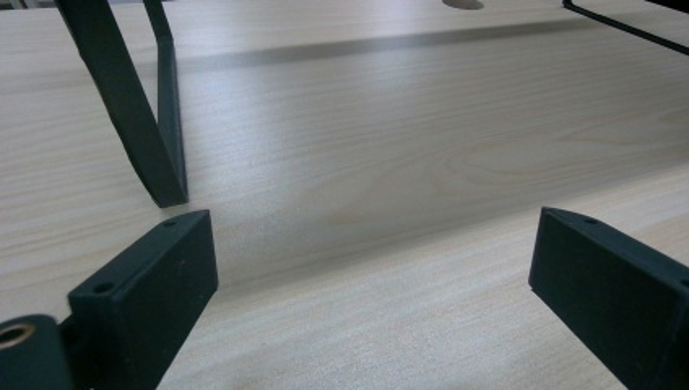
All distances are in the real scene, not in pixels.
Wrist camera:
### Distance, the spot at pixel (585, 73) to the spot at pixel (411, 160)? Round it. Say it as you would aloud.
twenty-three centimetres

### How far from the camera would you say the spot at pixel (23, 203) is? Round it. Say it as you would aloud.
eighteen centimetres

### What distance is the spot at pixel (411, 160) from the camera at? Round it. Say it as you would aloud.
twenty-one centimetres

